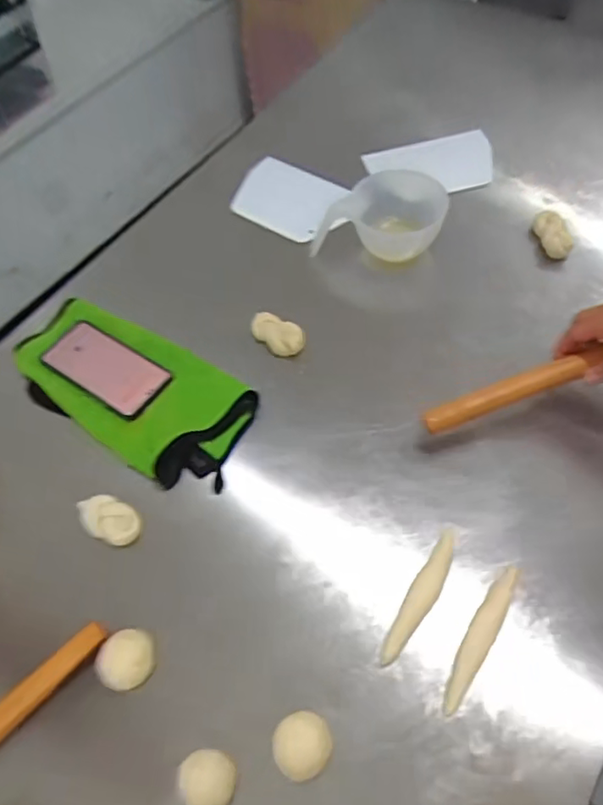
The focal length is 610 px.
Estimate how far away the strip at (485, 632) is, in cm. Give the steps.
Edge pixels: (515, 566), (442, 711)
Physical size ≈ 14.7 cm
Apparent size = sqrt((515 - 442)^2 + (711 - 566)^2) = 162 px
Distance = focal length * physical size / apparent size = 610 * 14.7 / 162 = 55.4 cm
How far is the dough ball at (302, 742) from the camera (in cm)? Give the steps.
Edge pixels: (302, 710), (302, 782)
Physical size ≈ 6.0 cm
Apparent size = 782 - 710 = 72 px
Distance = focal length * physical size / apparent size = 610 * 6.0 / 72 = 50.8 cm
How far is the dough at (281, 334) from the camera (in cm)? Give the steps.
Edge pixels: (250, 324), (304, 347)
Physical size ≈ 7.0 cm
Apparent size = sqrt((304 - 250)^2 + (347 - 324)^2) = 59 px
Distance = focal length * physical size / apparent size = 610 * 7.0 / 59 = 72.4 cm
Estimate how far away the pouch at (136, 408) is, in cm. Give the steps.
Edge pixels: (22, 340), (226, 461)
Physical size ≈ 27.6 cm
Apparent size = sqrt((226 - 22)^2 + (461 - 340)^2) = 237 px
Distance = focal length * physical size / apparent size = 610 * 27.6 / 237 = 71.0 cm
